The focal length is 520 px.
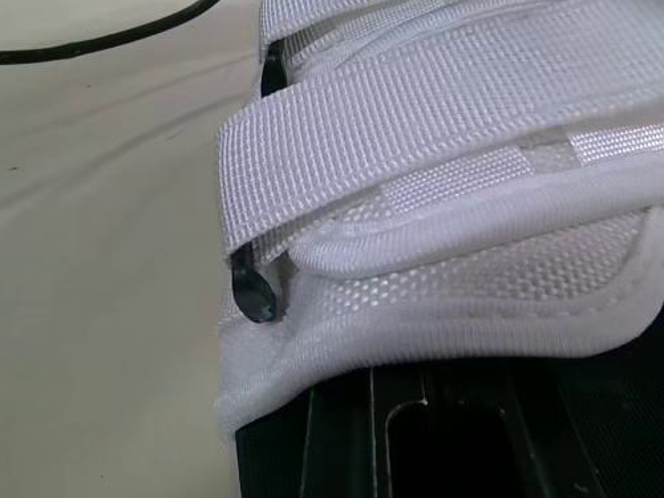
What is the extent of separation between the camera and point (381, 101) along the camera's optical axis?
7.5cm

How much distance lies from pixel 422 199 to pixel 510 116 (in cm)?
1.7

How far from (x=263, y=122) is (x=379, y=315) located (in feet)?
0.127

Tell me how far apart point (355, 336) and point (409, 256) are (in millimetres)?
12

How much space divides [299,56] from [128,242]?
3.19 inches

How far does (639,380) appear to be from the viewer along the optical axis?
76mm

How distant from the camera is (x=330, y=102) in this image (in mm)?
80

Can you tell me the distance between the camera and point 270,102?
85mm

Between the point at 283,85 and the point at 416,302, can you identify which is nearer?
the point at 416,302

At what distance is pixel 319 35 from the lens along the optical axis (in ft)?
0.321

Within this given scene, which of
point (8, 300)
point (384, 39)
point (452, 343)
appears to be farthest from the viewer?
point (8, 300)

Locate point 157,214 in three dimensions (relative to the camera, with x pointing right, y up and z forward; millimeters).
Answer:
(-52, 10, 157)

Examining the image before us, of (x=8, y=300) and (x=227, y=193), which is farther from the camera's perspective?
(x=8, y=300)

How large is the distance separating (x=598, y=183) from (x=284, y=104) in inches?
1.92

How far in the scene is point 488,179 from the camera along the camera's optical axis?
6.6cm

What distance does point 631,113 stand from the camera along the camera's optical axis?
67 mm

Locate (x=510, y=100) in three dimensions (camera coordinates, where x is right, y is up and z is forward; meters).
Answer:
(0.025, 0.020, 0.068)

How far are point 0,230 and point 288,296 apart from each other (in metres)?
0.127

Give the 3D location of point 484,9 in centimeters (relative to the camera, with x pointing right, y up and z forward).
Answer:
(2.5, 4.0, 8.3)

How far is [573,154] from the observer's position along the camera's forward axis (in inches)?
2.61

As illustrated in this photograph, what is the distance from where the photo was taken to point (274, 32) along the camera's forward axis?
0.098m

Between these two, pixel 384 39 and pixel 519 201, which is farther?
pixel 384 39

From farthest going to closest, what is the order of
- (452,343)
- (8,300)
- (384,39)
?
(8,300) > (384,39) > (452,343)
